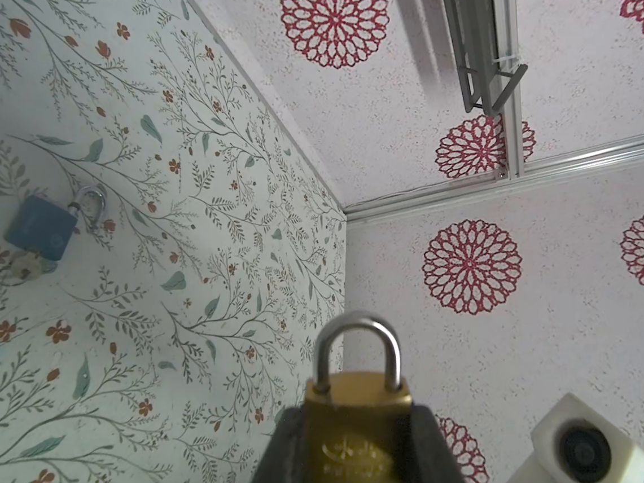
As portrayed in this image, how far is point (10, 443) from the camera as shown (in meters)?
0.29

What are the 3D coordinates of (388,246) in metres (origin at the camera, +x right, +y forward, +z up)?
(0.161, 0.911, -0.008)

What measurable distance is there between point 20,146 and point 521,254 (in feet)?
2.58

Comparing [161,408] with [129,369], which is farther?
[161,408]

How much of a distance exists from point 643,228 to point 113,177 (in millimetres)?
844

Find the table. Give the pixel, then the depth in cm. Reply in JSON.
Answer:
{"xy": [22, 404], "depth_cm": 29.6}

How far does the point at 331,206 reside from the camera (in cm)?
86.0

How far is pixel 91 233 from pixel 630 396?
76.9 centimetres

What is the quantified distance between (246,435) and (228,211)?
0.27 m

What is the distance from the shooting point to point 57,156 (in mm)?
340

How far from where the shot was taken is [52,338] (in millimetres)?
318

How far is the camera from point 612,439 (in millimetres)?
147

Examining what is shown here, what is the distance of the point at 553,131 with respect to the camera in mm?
704

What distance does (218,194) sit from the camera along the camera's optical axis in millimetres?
519

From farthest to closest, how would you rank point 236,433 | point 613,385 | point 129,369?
1. point 613,385
2. point 236,433
3. point 129,369

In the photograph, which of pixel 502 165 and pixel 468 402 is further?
pixel 502 165

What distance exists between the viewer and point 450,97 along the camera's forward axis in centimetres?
67.6

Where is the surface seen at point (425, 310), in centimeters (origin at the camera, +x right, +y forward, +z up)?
(22.3, 80.6, -13.5)
